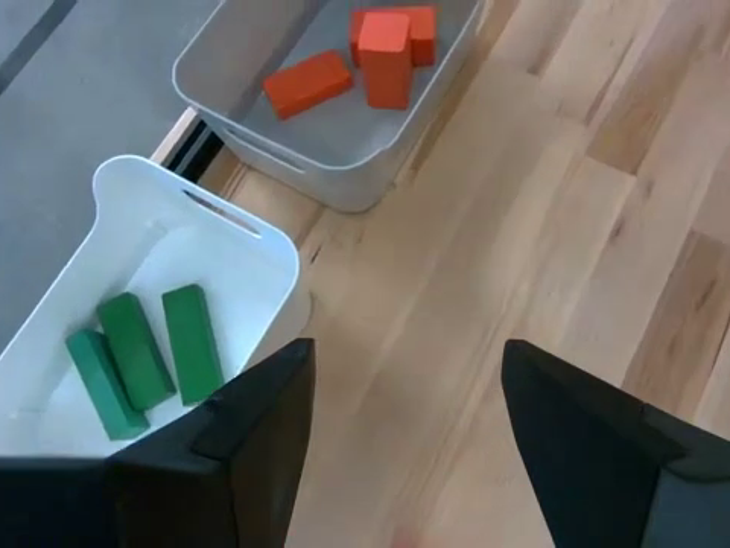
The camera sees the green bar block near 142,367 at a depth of 0.308 m.
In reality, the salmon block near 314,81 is 0.033 m wide.
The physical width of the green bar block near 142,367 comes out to 0.027 m.
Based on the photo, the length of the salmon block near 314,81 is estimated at 0.061 m.
